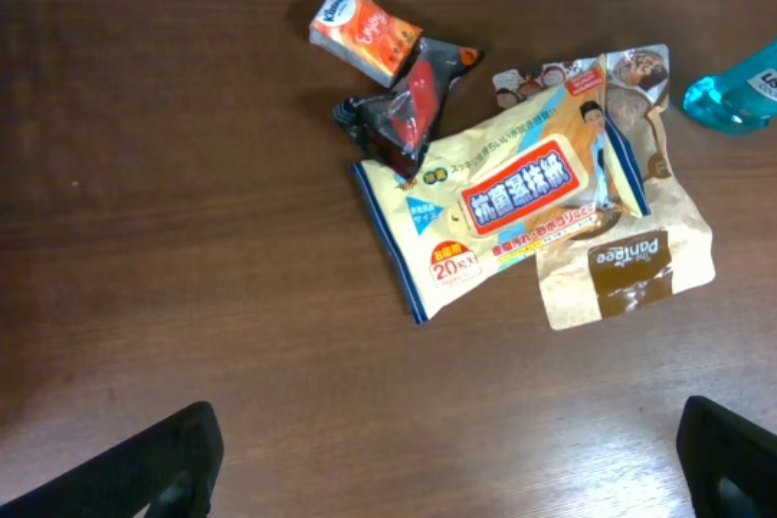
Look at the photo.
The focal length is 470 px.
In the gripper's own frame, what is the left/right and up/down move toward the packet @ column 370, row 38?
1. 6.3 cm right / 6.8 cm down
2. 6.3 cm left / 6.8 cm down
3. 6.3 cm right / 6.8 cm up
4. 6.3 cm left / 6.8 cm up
4. 6.3 cm left / 6.8 cm up
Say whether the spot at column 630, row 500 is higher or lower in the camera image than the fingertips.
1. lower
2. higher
1. lower
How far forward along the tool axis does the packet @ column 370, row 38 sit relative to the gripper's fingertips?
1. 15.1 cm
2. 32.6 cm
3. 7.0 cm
2. 32.6 cm
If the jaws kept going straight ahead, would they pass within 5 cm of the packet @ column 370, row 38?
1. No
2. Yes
1. No
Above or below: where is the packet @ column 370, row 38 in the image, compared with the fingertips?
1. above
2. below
1. above
